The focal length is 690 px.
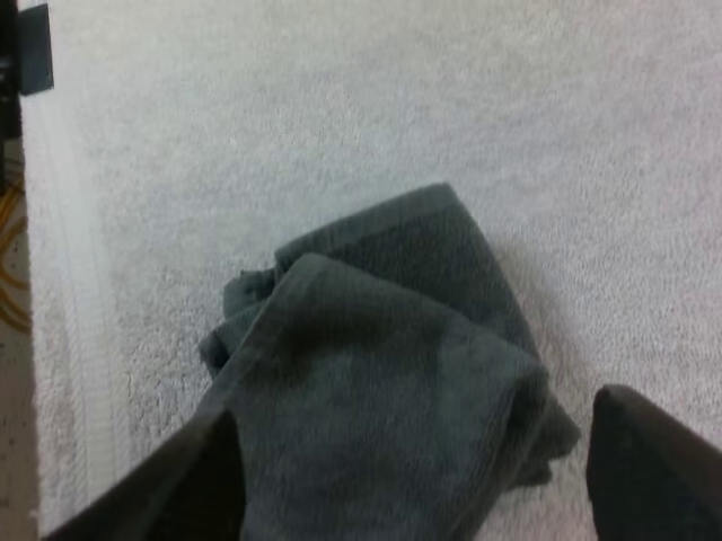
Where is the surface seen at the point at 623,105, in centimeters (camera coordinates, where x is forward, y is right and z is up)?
(38.8, 13.9, 10.0)

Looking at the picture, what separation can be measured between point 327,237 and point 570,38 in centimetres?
19.2

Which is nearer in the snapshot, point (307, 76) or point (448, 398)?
point (448, 398)

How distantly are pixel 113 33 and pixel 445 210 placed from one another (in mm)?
256

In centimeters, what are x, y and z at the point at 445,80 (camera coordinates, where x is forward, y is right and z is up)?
(40.4, 4.1, 11.9)

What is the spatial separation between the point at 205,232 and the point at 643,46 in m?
0.272

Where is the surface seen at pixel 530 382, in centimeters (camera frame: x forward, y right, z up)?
(29.3, 6.6, -4.2)

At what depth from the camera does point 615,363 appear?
0.354m

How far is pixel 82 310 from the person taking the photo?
1.287 ft

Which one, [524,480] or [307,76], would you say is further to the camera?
[307,76]

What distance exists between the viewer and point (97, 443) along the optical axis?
373 mm

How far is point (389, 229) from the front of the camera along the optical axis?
1.085 feet

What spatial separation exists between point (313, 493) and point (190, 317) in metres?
0.133

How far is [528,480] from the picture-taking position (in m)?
0.336

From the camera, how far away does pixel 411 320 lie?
0.321m

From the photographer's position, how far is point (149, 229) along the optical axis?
40.1 cm

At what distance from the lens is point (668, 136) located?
0.380 meters

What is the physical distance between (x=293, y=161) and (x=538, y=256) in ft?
0.492

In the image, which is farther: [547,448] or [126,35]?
[126,35]

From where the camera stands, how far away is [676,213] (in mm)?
370

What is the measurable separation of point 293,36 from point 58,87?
15.0 cm
